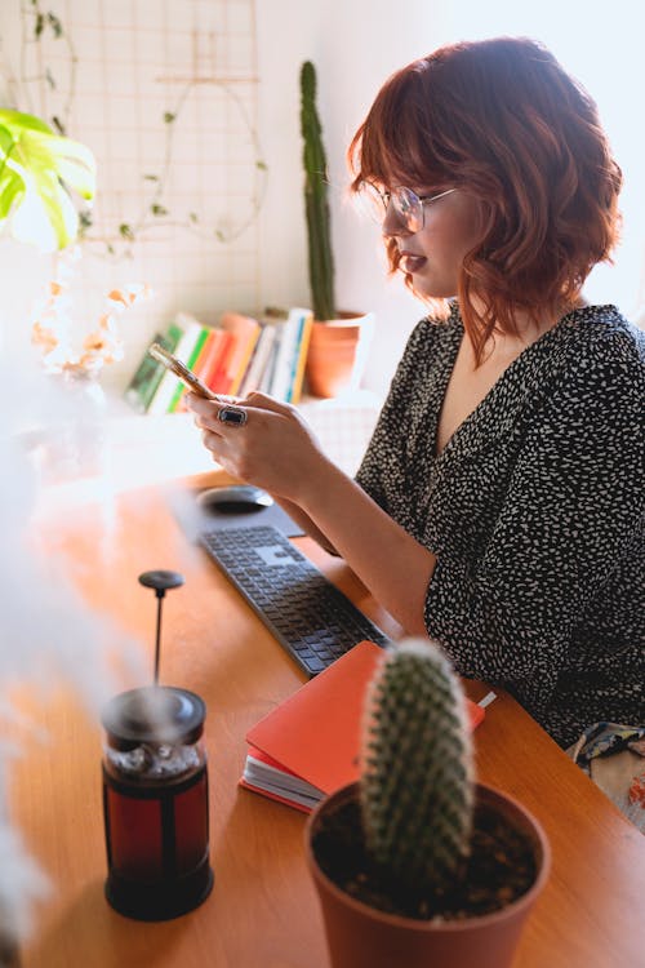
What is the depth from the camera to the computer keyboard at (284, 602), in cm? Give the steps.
Edges: (212, 528), (341, 657)
Actual size across the view ≈ 25.1 cm
Apparent size = √((341 − 212)² + (657 − 528)²) = 182 px
Focal length ≈ 910 px
Depth = focal length × actual size ÷ apparent size = 910 × 25.1 ÷ 182 = 125.5 cm
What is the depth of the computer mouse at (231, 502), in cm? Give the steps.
Edges: (199, 500), (272, 500)
Actual size across the view ≈ 12.9 cm
Apparent size = 272 − 199 = 73 px
Depth = focal length × actual size ÷ apparent size = 910 × 12.9 ÷ 73 = 160.8 cm
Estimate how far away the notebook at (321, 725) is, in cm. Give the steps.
Edges: (239, 781), (375, 673)
Actual size across the view ≈ 16.3 cm
Apparent size = √((375 − 239)² + (781 − 673)²) = 174 px
Depth = focal length × actual size ÷ apparent size = 910 × 16.3 ÷ 174 = 85.2 cm
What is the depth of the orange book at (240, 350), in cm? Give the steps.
Edges: (236, 313), (235, 395)
Actual size across the view ≈ 24.2 cm
Apparent size = √((236 − 235)² + (395 − 313)²) = 82 px
Depth = focal length × actual size ÷ apparent size = 910 × 24.2 ÷ 82 = 268.6 cm
